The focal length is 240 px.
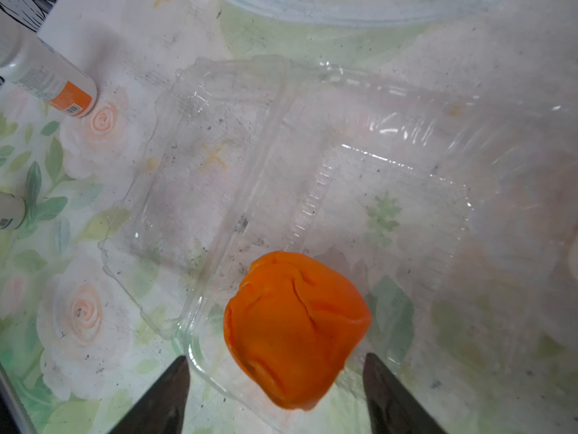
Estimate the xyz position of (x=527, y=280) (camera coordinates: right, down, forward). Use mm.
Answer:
(134, 33, 145)

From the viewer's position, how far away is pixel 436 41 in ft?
0.593

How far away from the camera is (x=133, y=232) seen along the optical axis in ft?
0.667

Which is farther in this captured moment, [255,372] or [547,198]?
[547,198]

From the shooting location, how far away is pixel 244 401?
6.39 inches

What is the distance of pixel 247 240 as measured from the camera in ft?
0.596

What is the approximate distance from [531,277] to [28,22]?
594 millimetres

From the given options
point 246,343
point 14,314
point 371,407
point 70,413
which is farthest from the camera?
point 14,314

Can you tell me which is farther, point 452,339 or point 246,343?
point 452,339

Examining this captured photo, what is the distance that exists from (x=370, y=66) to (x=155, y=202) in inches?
7.83

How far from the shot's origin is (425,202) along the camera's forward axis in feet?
0.535

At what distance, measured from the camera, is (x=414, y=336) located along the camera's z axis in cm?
15.0

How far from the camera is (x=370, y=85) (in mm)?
185

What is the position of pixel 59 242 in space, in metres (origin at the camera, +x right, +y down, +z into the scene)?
(-0.222, 0.023, 0.219)

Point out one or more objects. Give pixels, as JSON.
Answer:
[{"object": "open clear container", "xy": [219, 157]}]

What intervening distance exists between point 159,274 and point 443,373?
0.206 m

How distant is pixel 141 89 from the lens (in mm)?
229

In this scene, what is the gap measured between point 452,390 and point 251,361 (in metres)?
0.121
